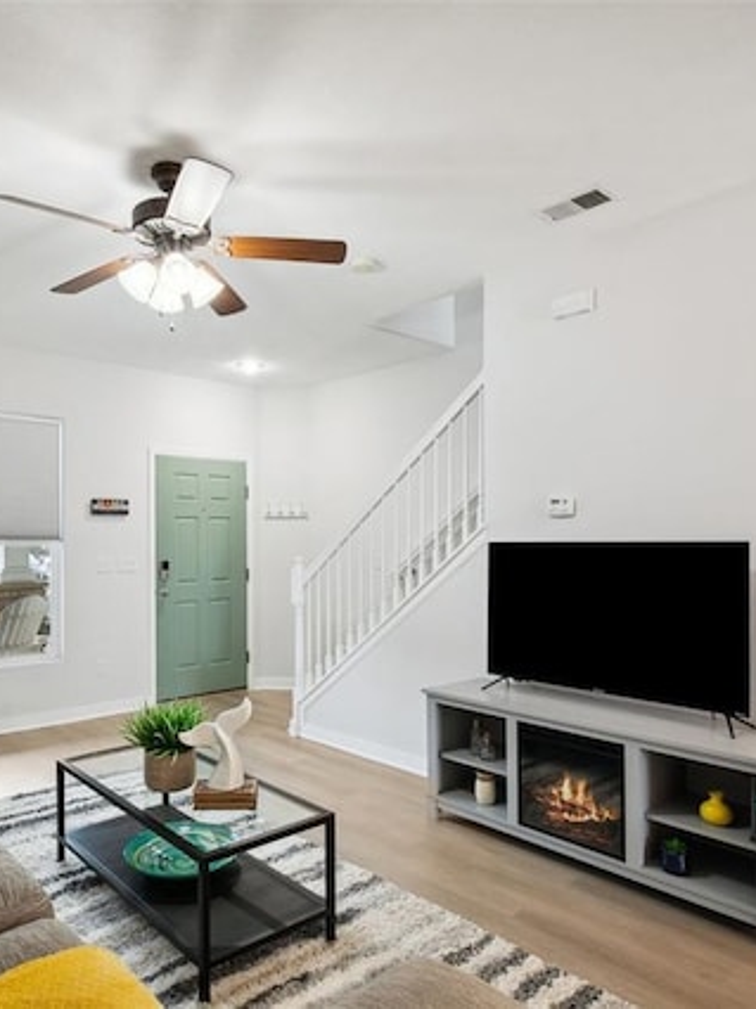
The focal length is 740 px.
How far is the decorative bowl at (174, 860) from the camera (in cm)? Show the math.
Endpoints: (122, 857), (234, 857)
Real size ≈ 38.5 cm
Size in the image = 234 − 122 = 112 px
Distance = focal length × real size ÷ size in the image = 740 × 38.5 ÷ 112 = 254.4 cm
